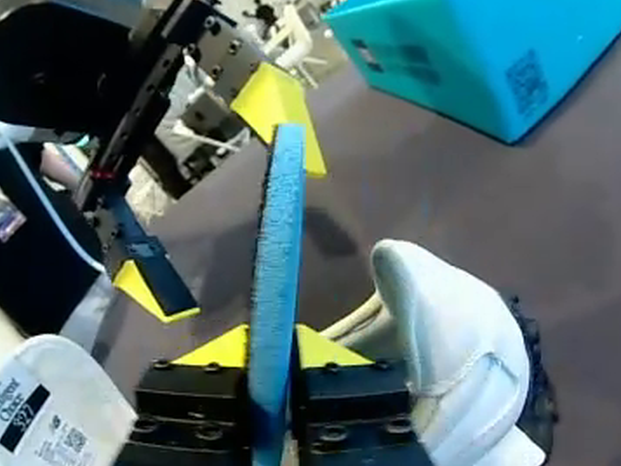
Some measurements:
**I'd like to know the distance between the surface at <407, 93> and the surface at <484, 381>. Answer in cm.**
about 40 centimeters

**Say the depth of the surface at <484, 381>. Answer in cm.**
about 10 centimeters

**So how far away from us is the surface at <407, 93> in this picture? Answer in cm.**
about 42 centimeters

**How far is it from the surface at <371, 84> over to the surface at <427, 439>? Answer in cm.**
about 54 centimeters

**Which of the two, the surface at <453, 402> or the surface at <371, 84>, is further from the camera?**
the surface at <371, 84>

